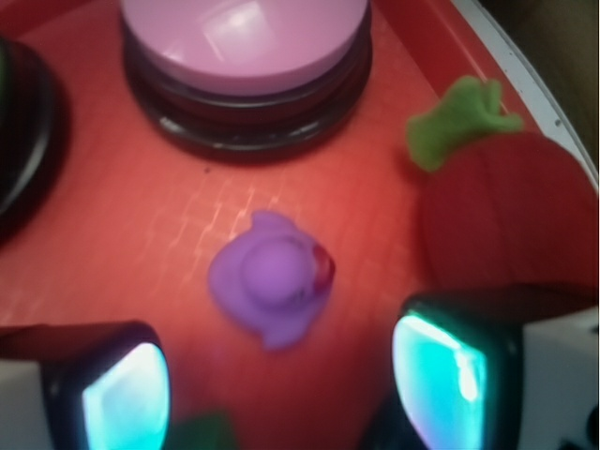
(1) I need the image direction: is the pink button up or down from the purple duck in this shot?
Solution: up
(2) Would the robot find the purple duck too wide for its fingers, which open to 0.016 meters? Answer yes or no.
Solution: yes
